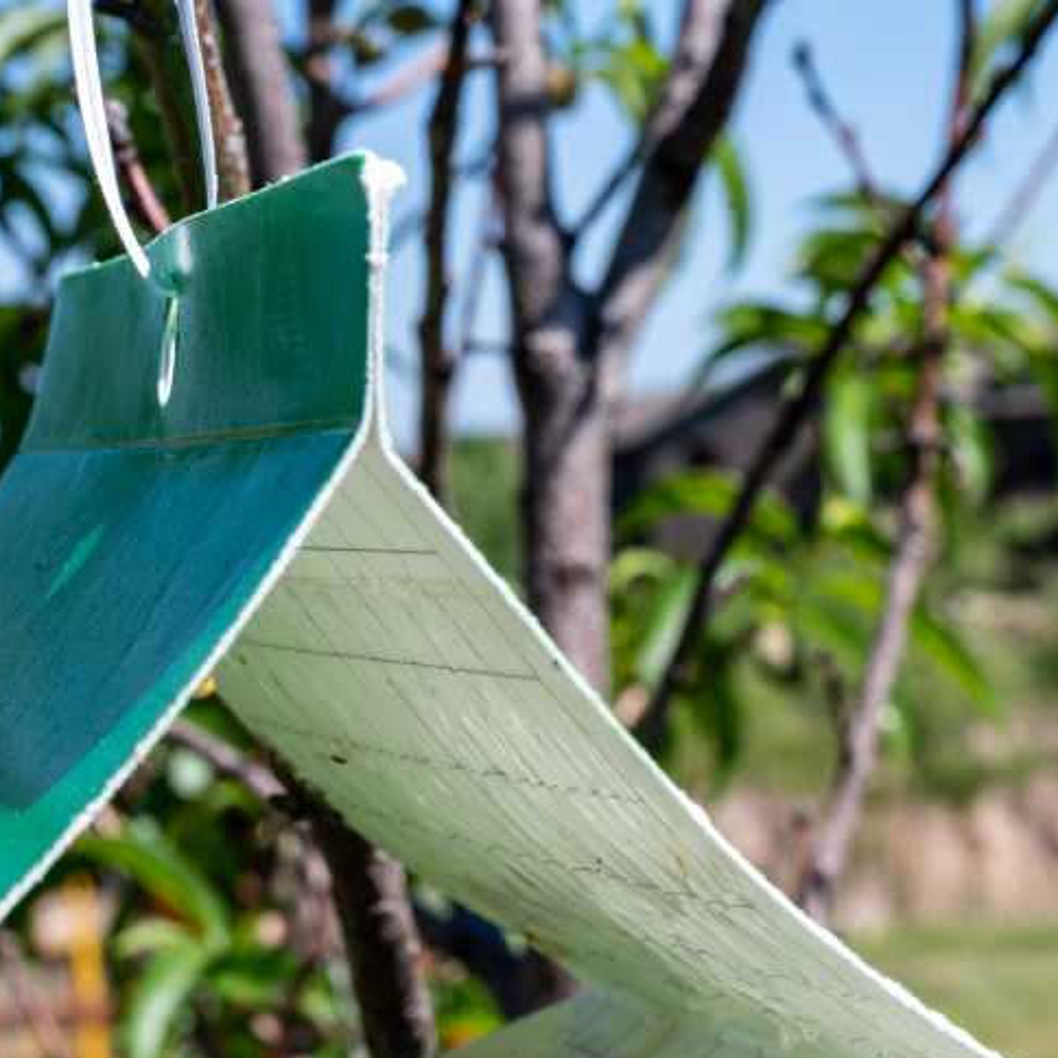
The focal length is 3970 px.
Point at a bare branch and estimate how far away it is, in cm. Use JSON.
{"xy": [912, 516], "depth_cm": 141.3}
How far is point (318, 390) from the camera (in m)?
0.90
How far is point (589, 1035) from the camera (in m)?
1.06
